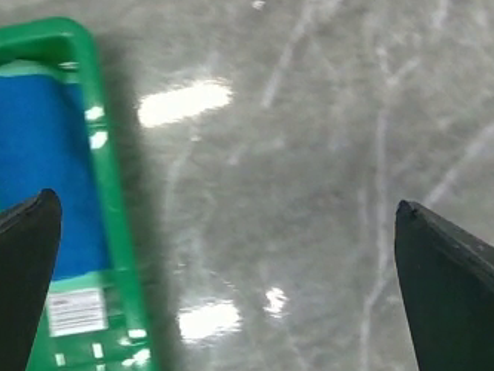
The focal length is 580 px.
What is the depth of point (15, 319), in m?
0.12
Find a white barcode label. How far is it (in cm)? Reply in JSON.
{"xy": [77, 312], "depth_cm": 32.9}
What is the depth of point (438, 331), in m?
0.12
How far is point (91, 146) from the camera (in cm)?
34.2
